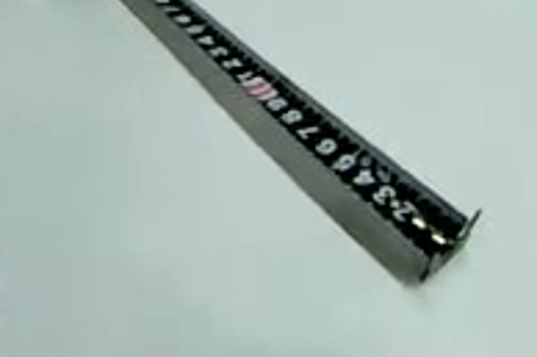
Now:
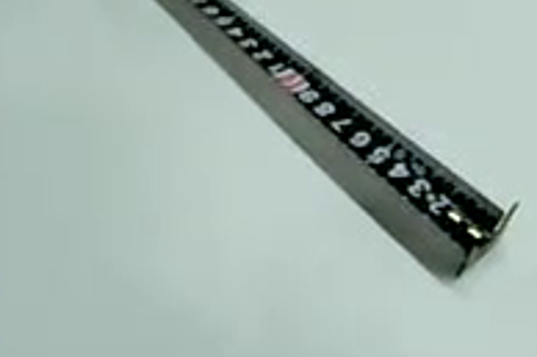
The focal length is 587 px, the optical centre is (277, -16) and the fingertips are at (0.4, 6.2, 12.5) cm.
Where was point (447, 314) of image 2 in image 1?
[414, 319]
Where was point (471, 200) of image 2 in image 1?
[436, 207]
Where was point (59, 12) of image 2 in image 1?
[35, 19]
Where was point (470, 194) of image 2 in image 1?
[434, 201]
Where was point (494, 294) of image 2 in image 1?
[459, 299]
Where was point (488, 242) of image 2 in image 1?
[451, 248]
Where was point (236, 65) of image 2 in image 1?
[206, 73]
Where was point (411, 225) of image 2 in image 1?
[375, 231]
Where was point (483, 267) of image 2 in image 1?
[447, 272]
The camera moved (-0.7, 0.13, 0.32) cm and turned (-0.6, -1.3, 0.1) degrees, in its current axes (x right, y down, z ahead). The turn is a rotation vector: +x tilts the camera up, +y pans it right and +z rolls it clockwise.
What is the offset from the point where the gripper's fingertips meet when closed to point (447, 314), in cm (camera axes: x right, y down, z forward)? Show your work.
Same point in image 1: (414, 319)
Lens distortion: too large to triangulate
Estimated depth ≈ 16.3 cm
Right of the camera ≈ 5.5 cm
Down from the camera ≈ 10.7 cm
Offset = (right, down, depth) - fingertips = (5.5, 10.7, 16.3) - (0.4, 6.2, 12.5) = (5.1, 4.5, 3.8) cm
Between the fingers? no
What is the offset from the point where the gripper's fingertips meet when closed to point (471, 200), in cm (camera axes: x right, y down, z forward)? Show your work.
Same point in image 1: (436, 207)
Lens distortion: too large to triangulate
Estimated depth ≈ 18.3 cm
Right of the camera ≈ 6.6 cm
Down from the camera ≈ 7.4 cm
Offset = (right, down, depth) - fingertips = (6.6, 7.4, 18.3) - (0.4, 6.2, 12.5) = (6.2, 1.2, 5.8) cm
Between the fingers? no
